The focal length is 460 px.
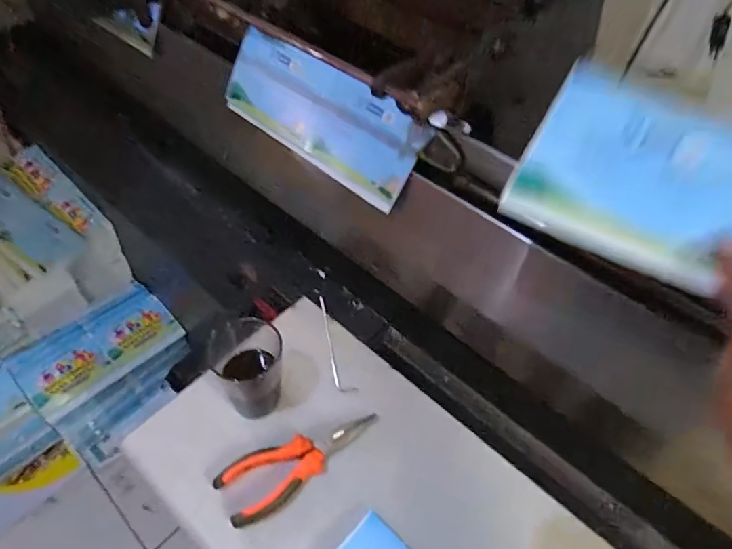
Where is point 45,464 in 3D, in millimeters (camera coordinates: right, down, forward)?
(-737, 437, 1062)

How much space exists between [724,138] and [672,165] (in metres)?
0.04

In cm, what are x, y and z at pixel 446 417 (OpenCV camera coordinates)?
(8.2, 14.5, 47.1)

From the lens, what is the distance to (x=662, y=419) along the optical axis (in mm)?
492

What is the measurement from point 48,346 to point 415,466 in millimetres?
920

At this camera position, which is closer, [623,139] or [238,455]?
[623,139]

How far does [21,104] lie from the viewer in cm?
108.2

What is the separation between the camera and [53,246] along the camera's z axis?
0.97 meters

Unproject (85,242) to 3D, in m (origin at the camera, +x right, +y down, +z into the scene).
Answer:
(-0.616, -0.069, 1.012)

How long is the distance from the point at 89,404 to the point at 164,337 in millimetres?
198

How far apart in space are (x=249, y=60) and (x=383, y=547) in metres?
0.59

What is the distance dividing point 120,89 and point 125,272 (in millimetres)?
413

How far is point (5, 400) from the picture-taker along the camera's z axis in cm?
90.2

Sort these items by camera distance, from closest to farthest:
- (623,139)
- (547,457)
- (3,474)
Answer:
(623,139)
(547,457)
(3,474)

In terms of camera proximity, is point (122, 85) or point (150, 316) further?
point (150, 316)

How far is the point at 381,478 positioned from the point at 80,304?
0.91 m

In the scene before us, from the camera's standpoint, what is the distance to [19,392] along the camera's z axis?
0.92 m

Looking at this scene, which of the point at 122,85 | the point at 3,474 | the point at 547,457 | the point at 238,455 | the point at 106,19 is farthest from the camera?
the point at 3,474

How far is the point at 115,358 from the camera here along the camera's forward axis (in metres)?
1.01

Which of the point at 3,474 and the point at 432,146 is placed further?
the point at 3,474

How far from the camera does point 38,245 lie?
95.9 centimetres

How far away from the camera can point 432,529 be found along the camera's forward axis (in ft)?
1.36

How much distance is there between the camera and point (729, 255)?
0.940ft
